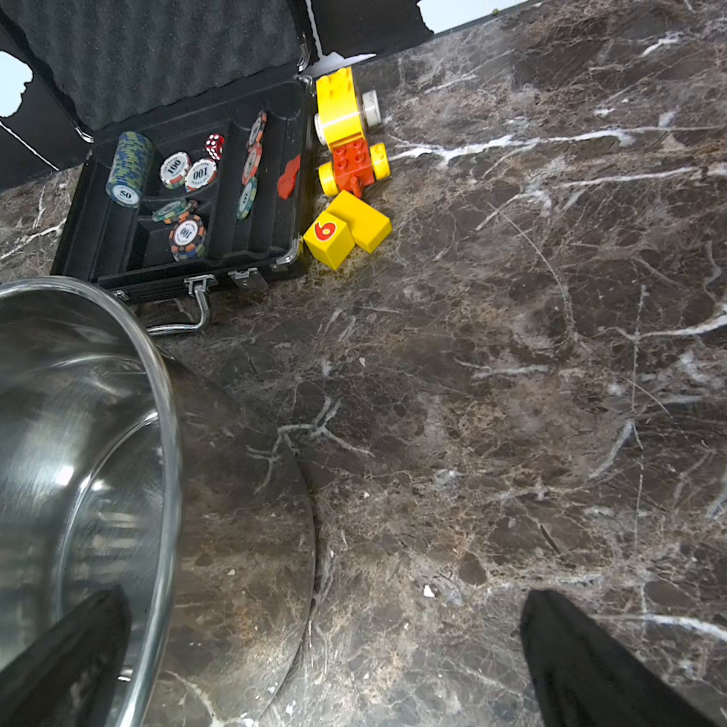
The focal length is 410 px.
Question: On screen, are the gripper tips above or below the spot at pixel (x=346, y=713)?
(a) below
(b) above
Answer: (b) above

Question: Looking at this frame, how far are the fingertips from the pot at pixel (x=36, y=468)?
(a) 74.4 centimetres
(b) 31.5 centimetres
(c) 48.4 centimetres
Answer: (b) 31.5 centimetres

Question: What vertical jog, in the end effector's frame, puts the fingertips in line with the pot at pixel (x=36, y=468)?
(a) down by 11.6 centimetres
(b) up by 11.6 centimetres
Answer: (a) down by 11.6 centimetres

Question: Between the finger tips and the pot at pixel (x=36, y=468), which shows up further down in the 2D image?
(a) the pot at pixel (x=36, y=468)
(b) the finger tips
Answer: (b) the finger tips

